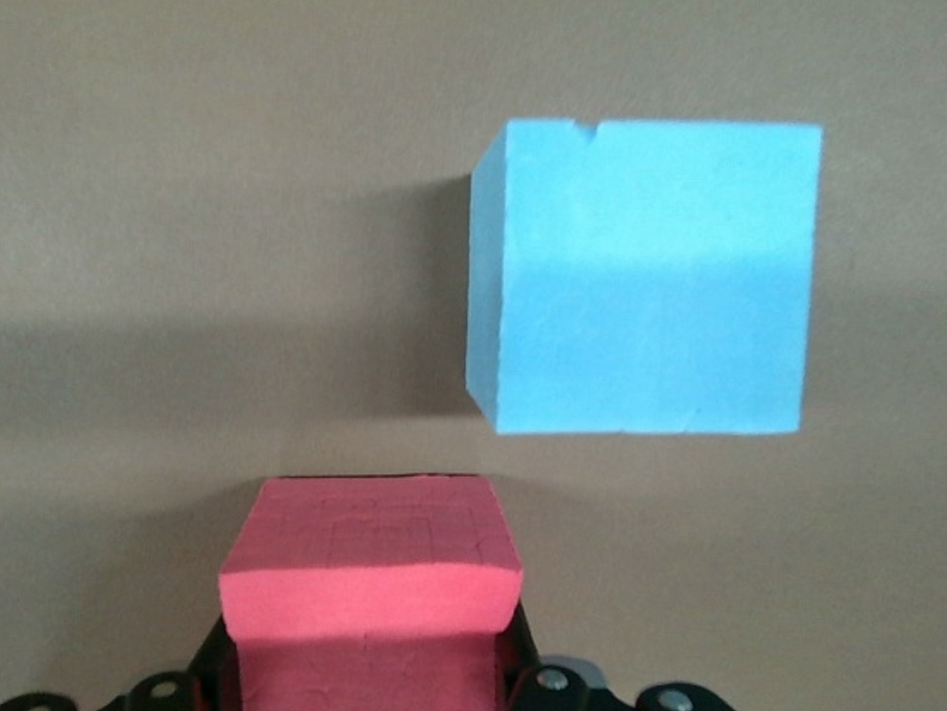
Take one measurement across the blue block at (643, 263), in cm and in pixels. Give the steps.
Actual size ≈ 5.9 cm
Endpoints: (642, 432), (645, 122)
Apparent size = √((645 − 642)² + (432 − 122)²) = 310 px
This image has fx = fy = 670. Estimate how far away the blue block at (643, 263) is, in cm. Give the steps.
Depth = focal length × actual size / apparent size = 670 × 5.9 / 310 = 12.8 cm
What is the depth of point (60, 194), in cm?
17.6
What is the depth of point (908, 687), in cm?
20.5
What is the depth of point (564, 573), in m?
0.196
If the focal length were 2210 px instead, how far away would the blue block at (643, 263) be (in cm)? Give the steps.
Depth = focal length × actual size / apparent size = 2210 × 5.9 / 310 = 42.1 cm
